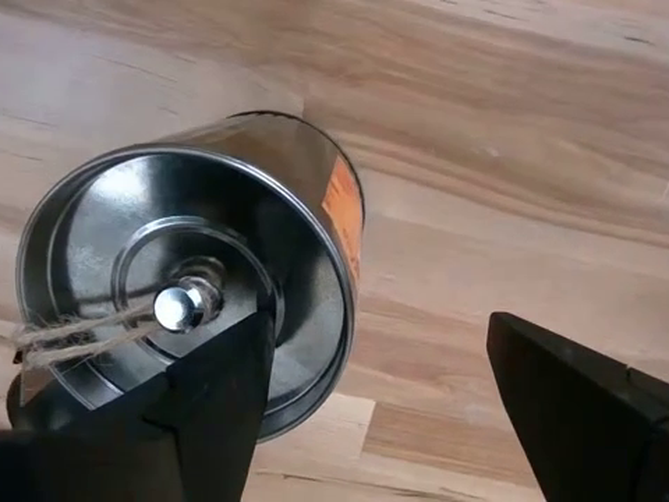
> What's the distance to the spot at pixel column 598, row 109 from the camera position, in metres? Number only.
0.163
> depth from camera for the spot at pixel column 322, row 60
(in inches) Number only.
6.3
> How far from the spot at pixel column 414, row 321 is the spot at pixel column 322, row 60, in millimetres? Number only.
111
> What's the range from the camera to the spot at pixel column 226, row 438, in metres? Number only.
0.075
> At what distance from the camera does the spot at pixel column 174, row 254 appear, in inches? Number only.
4.1
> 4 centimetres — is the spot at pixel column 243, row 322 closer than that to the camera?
Nope
